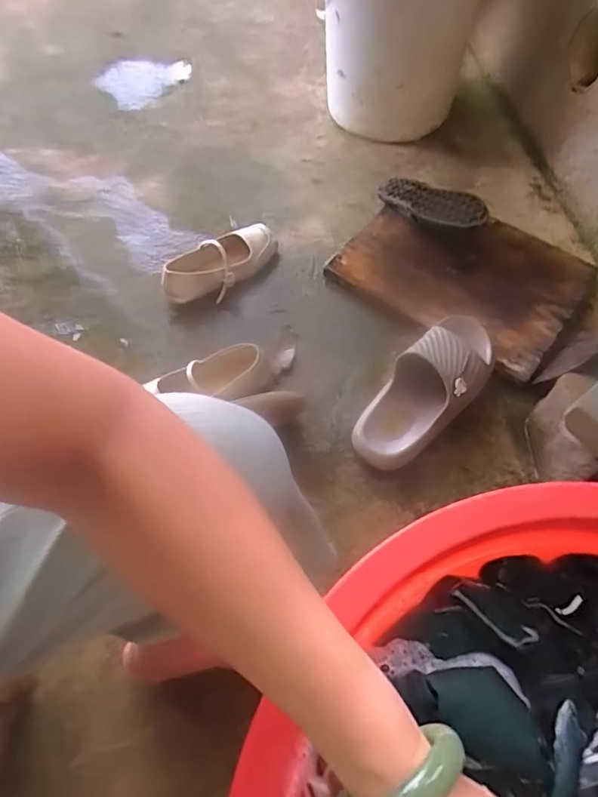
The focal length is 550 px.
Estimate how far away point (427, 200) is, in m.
0.910
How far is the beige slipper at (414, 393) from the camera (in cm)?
77.0
